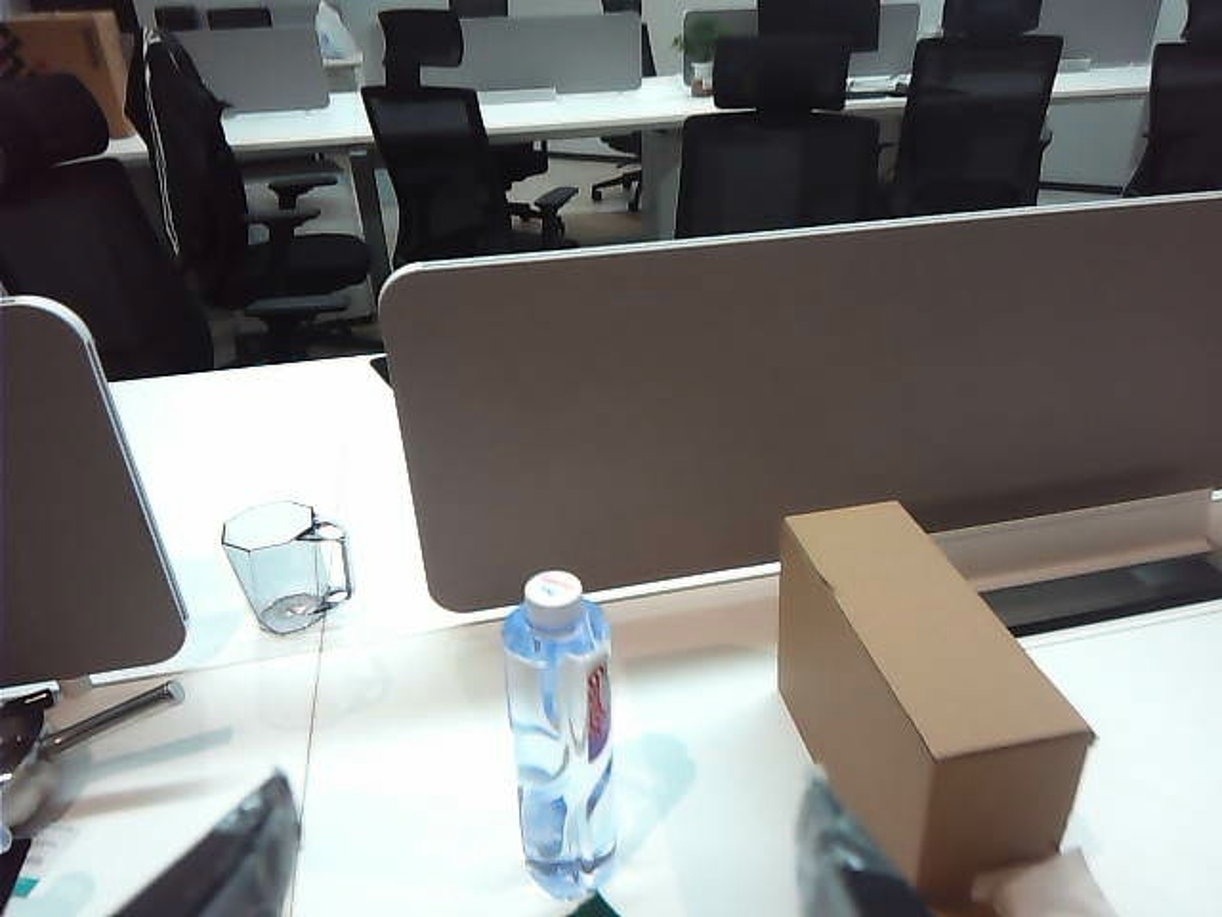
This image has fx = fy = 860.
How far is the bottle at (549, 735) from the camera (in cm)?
50.7
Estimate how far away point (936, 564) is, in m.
0.584
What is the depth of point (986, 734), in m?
0.455
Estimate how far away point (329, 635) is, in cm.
80.9
